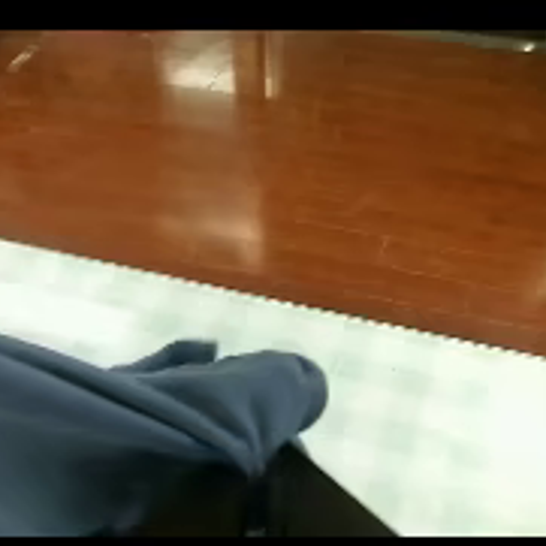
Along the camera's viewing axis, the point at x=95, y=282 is 92.8 cm out.
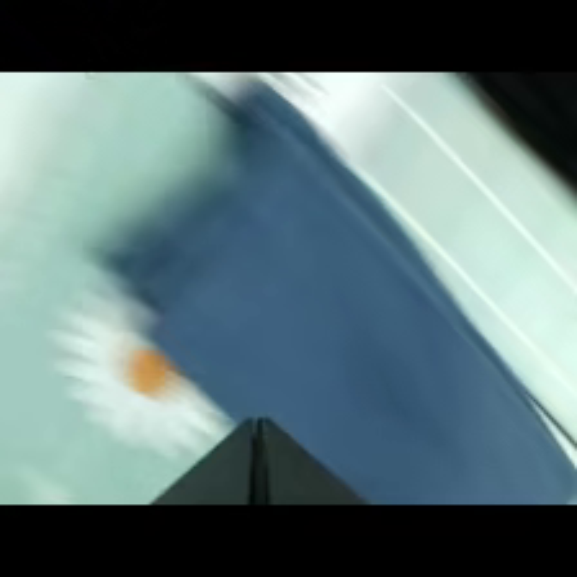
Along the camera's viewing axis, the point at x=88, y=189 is 43.5 cm out.
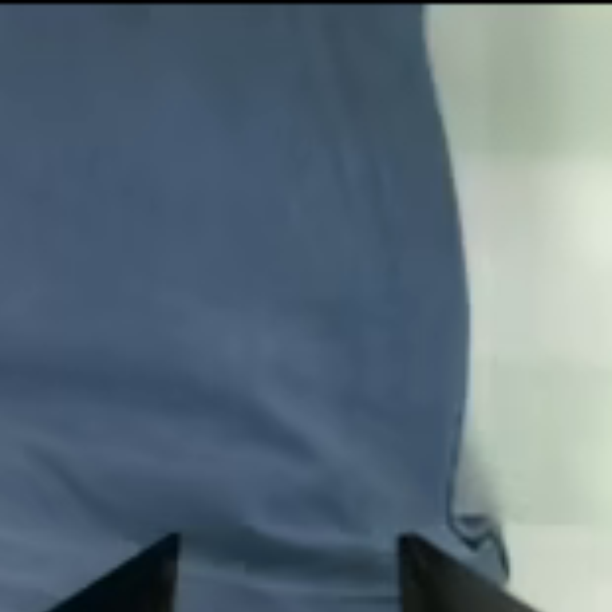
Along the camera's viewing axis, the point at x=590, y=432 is 20.6 cm out.
